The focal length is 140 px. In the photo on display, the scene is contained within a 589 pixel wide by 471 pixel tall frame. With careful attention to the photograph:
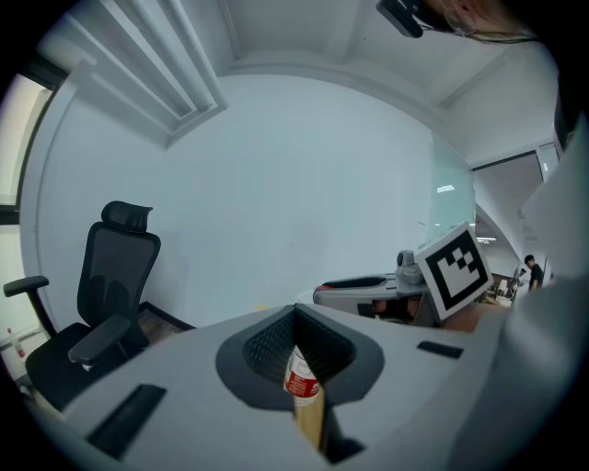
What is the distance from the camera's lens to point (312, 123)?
2.900 ft

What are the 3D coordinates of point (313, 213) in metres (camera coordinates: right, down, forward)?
(0.131, -0.145, 0.917)

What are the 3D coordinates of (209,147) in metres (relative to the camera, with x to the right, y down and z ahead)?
(-0.651, -0.681, 0.875)

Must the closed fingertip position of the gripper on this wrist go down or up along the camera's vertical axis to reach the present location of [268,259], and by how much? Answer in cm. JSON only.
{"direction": "down", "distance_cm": 11.2}

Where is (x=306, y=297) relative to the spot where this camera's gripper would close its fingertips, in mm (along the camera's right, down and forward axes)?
(27, 110, 237)

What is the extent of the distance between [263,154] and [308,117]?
471 mm

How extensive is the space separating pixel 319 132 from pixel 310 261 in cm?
94.8

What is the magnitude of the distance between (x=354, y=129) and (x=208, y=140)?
1.159 m

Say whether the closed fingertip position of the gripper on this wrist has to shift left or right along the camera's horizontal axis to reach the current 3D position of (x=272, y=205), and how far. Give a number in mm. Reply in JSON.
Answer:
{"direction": "left", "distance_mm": 147}

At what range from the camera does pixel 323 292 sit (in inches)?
6.28

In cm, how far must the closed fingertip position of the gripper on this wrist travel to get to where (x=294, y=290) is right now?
89.1

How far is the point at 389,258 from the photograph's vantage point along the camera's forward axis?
3.105ft

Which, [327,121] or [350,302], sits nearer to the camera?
[350,302]

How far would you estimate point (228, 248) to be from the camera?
3.003ft

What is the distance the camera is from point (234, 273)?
0.925 metres

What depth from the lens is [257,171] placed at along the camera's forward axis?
0.895 meters

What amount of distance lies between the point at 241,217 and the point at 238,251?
0.235 m

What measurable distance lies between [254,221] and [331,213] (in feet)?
1.719

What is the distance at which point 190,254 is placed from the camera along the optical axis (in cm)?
91.0

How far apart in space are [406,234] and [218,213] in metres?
1.439

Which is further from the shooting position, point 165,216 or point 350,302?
point 165,216

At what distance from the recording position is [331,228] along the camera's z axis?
0.925 metres

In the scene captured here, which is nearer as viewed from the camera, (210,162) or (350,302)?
(350,302)

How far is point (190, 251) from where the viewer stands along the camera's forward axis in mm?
909

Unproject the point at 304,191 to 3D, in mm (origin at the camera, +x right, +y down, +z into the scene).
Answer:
(70, -294, 909)
